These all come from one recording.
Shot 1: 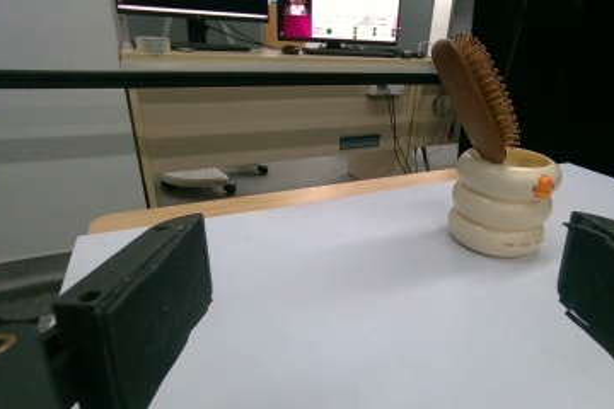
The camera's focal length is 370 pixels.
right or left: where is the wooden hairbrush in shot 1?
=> right
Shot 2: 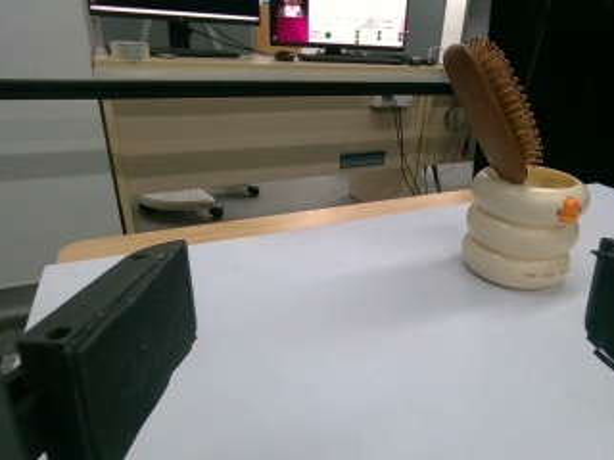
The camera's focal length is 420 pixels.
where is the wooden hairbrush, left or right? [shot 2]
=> right
